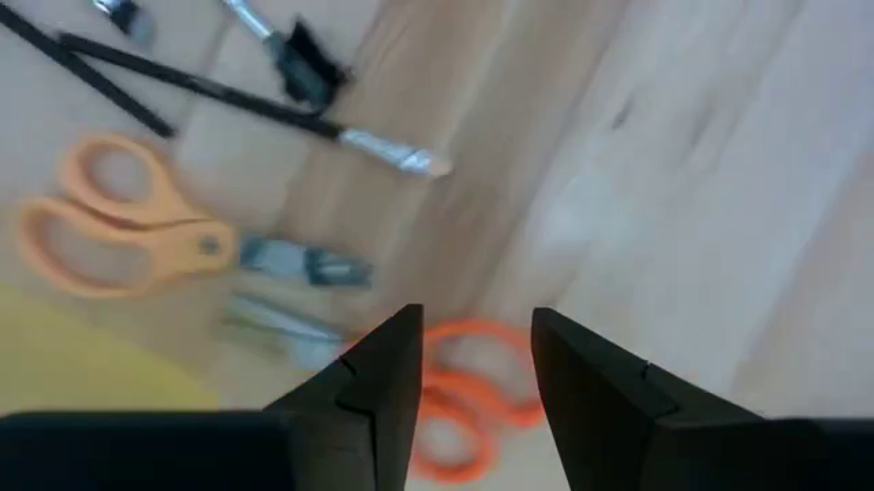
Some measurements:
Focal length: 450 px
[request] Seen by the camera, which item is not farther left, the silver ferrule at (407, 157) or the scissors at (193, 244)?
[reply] the silver ferrule
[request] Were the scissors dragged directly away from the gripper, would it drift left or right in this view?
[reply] left
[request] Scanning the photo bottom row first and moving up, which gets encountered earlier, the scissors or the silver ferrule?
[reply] the scissors
